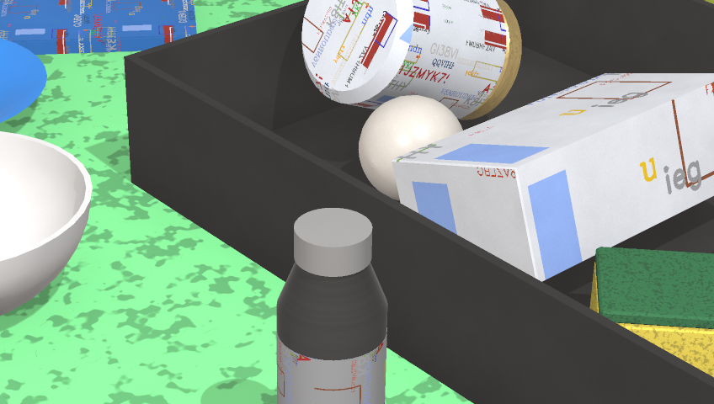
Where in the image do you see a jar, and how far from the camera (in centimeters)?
(412, 51), 84.4 centimeters

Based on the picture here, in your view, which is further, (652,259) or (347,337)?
(652,259)

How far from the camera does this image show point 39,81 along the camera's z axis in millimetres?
948

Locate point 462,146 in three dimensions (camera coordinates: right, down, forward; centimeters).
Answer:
(5.1, -2.7, 79.3)

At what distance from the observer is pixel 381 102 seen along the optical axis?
866 mm

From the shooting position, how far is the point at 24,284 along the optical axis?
73.3 cm

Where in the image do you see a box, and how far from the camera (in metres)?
(570, 169), 0.752 metres

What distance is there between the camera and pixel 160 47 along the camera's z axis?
0.861 meters

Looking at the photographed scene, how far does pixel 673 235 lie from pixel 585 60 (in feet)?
0.657

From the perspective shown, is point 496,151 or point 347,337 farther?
point 496,151

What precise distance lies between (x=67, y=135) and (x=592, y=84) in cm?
30.0

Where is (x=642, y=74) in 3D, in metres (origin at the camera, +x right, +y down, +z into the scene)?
(0.152, -0.068, 0.866)

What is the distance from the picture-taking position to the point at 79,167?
78.9 cm

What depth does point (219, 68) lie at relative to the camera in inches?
35.09

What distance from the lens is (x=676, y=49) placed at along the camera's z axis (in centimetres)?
95.2

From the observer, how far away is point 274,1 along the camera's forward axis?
1.115 m

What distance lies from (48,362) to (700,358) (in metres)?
0.292

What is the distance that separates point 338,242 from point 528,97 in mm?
396
